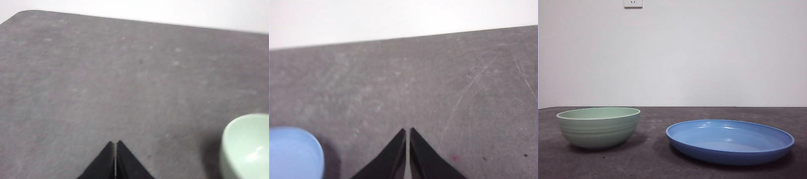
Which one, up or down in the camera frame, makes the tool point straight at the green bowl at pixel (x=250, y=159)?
down
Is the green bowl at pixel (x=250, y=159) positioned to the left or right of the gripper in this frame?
right
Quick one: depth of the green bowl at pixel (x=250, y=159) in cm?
26.5
